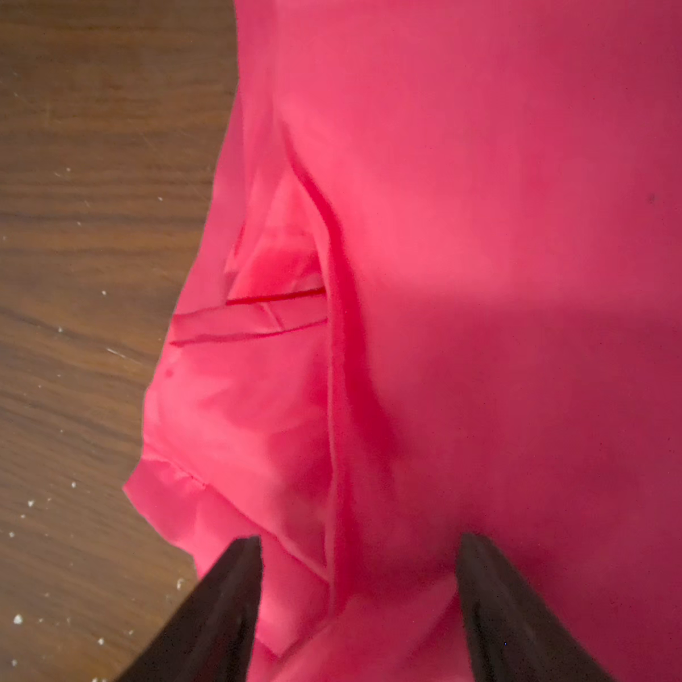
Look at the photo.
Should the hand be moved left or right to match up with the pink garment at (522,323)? Right
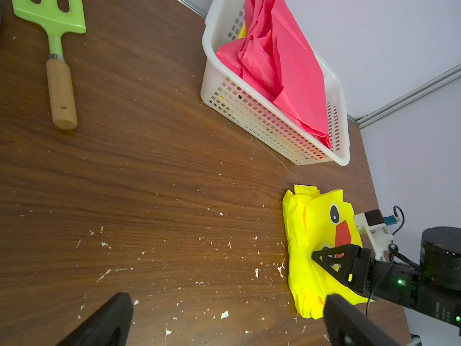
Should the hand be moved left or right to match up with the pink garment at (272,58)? Right
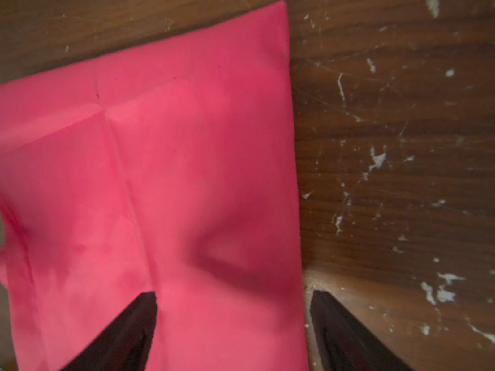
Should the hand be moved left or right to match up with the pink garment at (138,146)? Left
